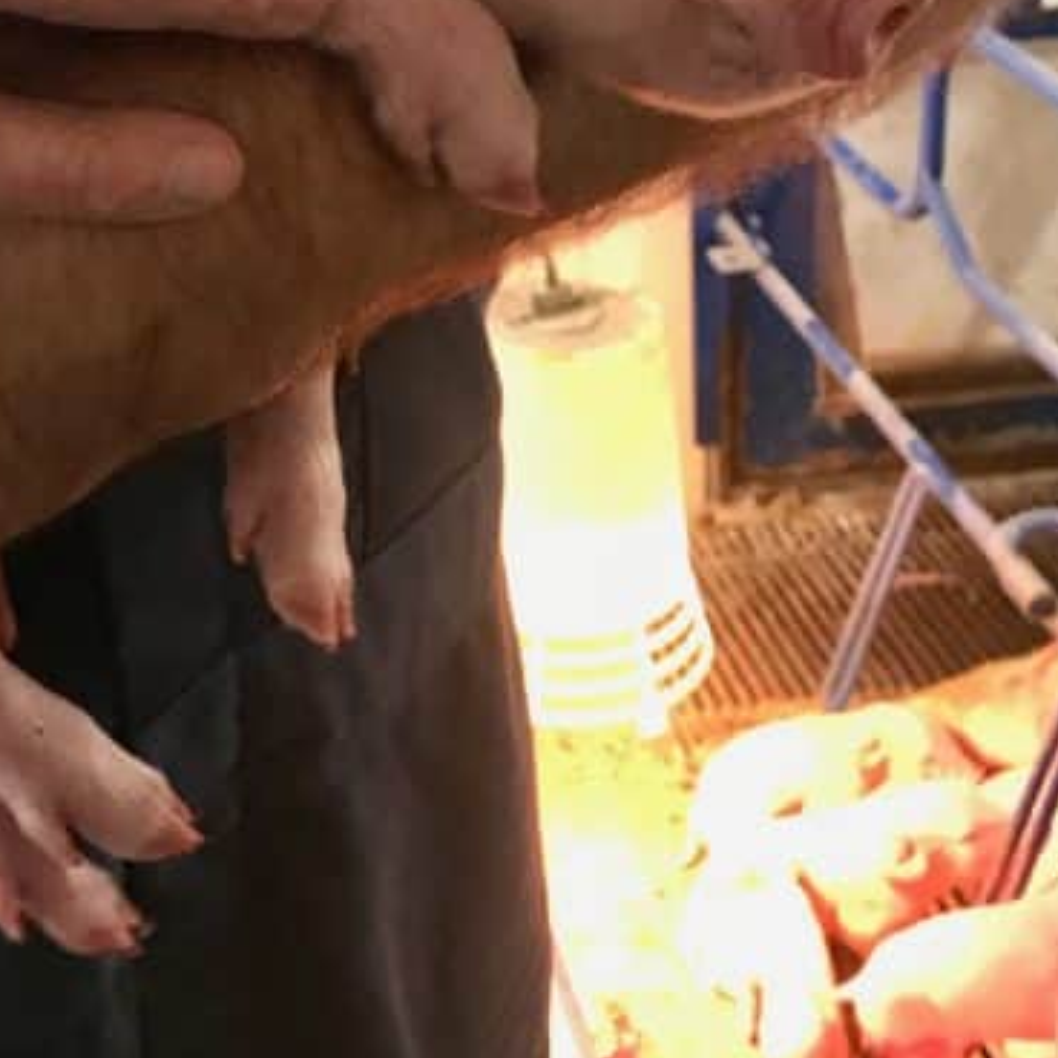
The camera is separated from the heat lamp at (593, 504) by 217.3 centimeters.
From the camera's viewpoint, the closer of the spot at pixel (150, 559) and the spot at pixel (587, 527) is the spot at pixel (150, 559).
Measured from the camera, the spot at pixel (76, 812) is 98.1 centimeters away.
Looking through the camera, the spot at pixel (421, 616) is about 112.4 centimeters away.
